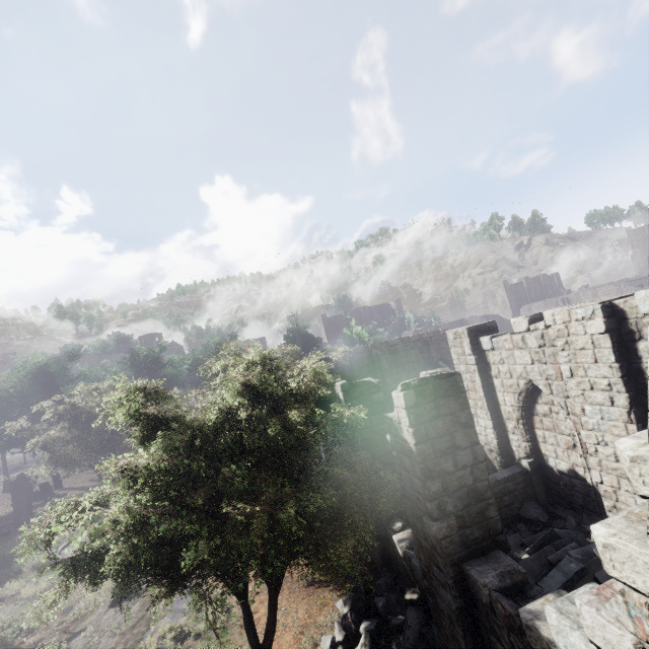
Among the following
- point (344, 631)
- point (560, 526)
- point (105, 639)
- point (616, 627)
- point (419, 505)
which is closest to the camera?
point (616, 627)

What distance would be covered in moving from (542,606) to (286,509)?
378 cm

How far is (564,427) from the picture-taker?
30.5 feet

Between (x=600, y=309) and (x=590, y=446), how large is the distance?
3.47 meters

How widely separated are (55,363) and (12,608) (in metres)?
25.5

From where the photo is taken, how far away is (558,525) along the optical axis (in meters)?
9.27

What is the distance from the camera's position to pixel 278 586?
7504mm

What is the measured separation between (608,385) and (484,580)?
5101 mm

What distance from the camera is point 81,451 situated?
2248 cm

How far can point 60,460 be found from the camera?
20.6 m

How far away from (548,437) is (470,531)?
19.2 ft

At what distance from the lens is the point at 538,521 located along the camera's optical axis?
9.63 meters

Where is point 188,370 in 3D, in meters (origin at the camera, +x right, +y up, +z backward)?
(-20.29, -6.86, -48.28)

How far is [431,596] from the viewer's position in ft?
21.6

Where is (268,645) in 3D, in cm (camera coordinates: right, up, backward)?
(-127, -722, -730)

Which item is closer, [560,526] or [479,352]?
[560,526]

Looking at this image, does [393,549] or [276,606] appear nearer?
[276,606]

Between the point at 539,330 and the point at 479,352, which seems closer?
the point at 539,330

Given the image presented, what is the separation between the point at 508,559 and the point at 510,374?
6.17 m

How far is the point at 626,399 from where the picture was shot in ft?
22.9

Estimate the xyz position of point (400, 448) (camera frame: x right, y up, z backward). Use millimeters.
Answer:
(1532, -2520, -6582)

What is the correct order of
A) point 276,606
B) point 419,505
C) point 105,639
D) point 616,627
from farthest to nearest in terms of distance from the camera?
point 105,639, point 276,606, point 419,505, point 616,627

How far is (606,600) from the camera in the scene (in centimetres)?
338
